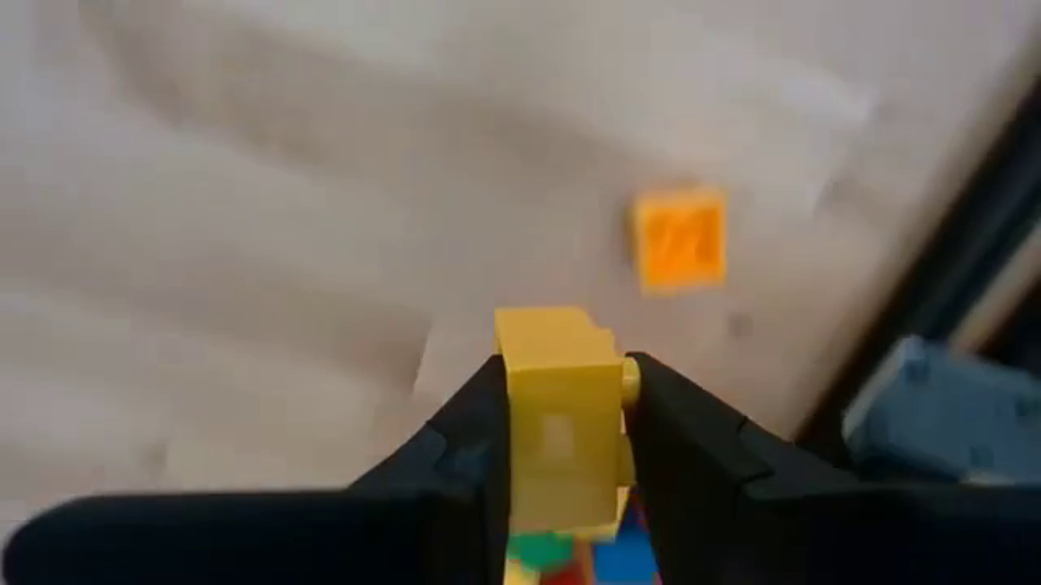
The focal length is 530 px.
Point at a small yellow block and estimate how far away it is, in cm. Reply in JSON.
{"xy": [677, 216], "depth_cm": 19.6}
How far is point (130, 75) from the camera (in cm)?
19.8
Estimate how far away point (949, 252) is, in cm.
21.5
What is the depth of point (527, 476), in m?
0.089
